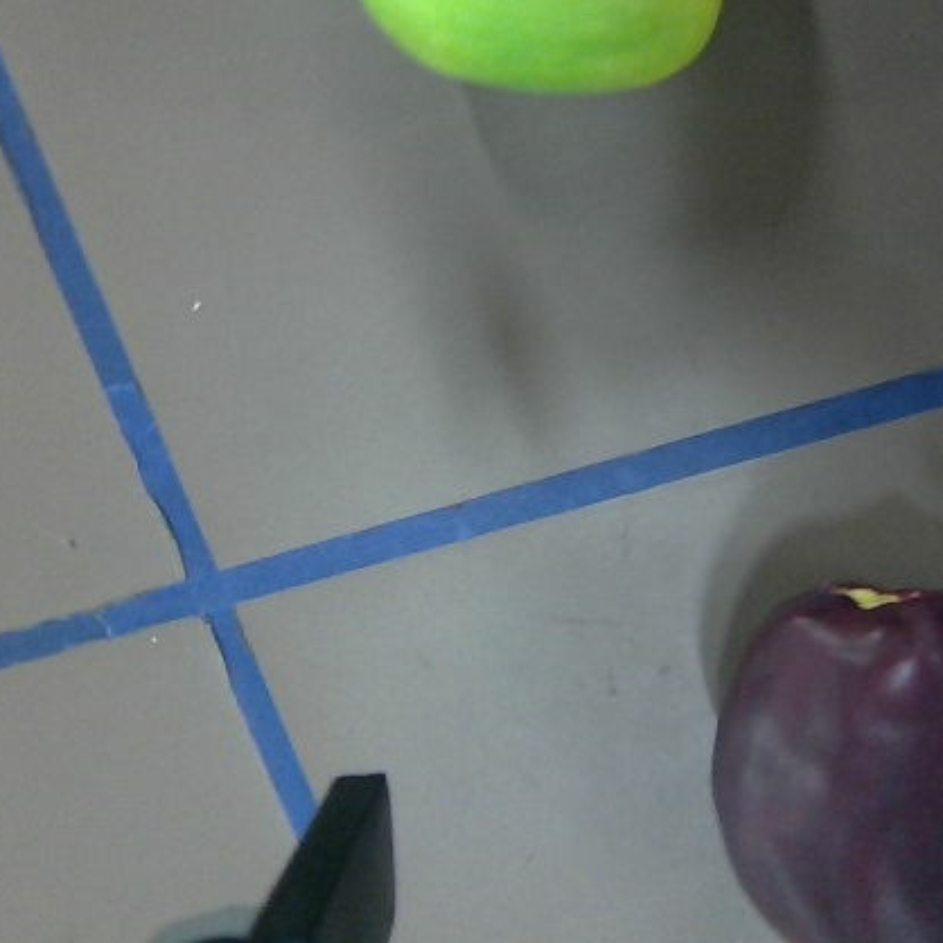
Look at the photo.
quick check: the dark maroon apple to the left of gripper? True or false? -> False.
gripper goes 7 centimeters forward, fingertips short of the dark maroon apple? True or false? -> False.
